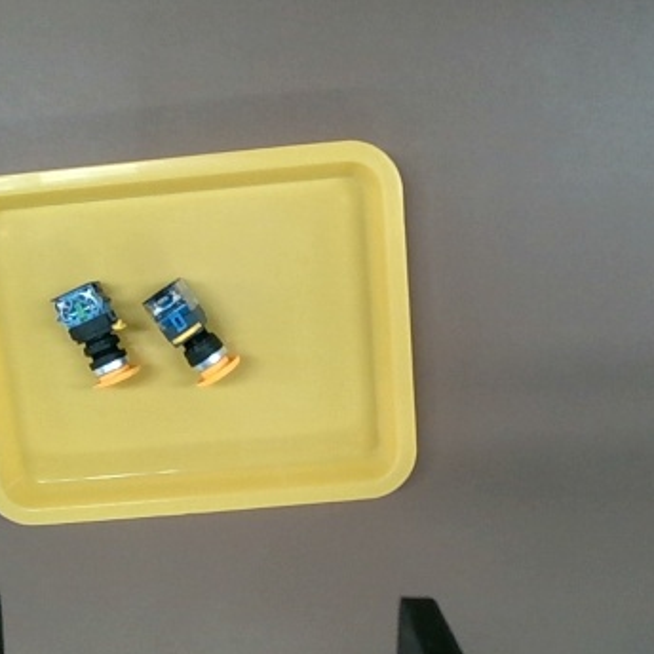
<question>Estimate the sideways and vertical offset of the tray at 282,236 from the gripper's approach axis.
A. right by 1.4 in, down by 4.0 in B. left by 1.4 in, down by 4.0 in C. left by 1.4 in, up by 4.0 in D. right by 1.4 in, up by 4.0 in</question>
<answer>D</answer>
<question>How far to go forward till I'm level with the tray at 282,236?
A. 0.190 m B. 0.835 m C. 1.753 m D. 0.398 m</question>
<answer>D</answer>
